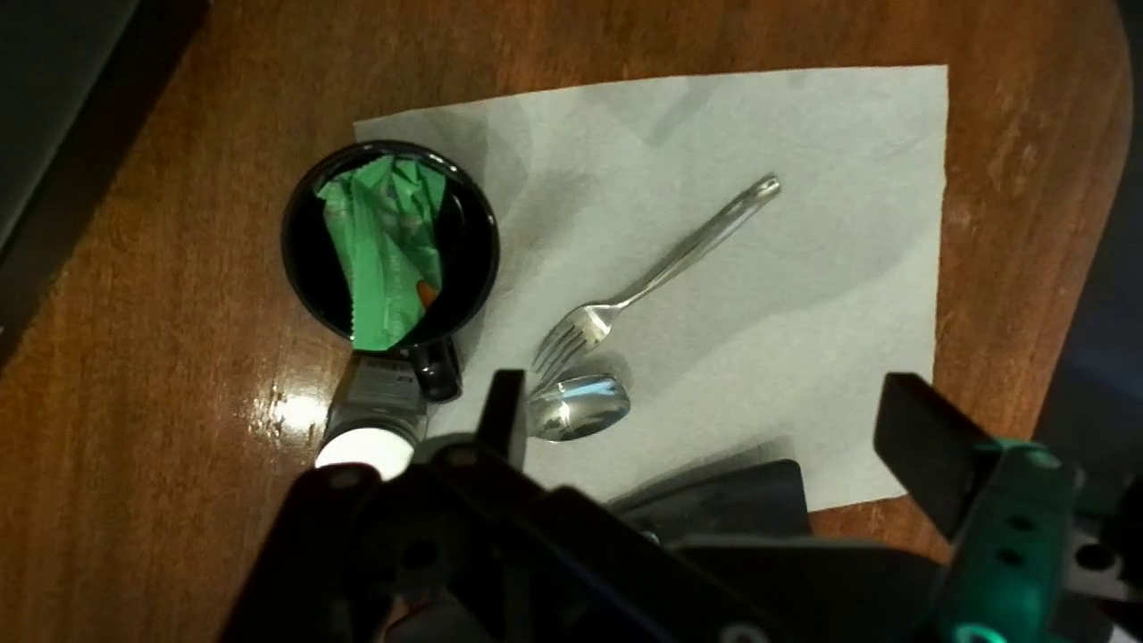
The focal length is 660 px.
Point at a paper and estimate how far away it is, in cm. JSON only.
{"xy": [760, 345], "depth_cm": 40.5}
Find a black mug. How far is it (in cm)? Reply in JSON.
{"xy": [466, 233], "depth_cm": 28.0}
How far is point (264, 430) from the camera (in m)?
0.353
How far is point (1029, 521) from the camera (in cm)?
9.2
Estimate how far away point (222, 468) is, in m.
0.353
